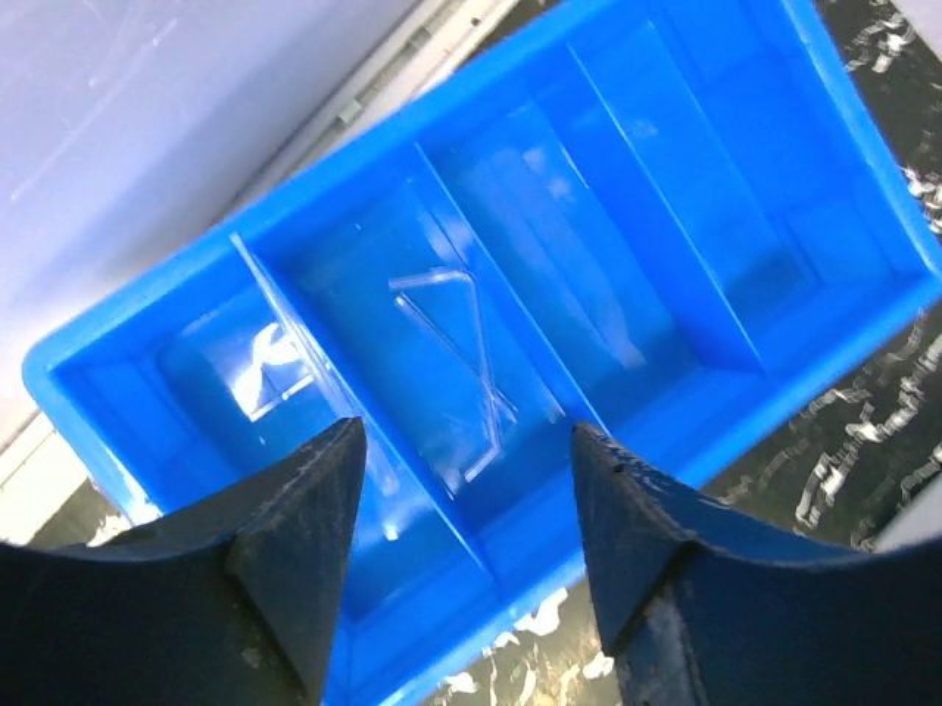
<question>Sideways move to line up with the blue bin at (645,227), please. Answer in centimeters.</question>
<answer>Maybe 8.8 cm right.</answer>
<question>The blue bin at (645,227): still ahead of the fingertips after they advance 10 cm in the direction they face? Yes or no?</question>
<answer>yes</answer>
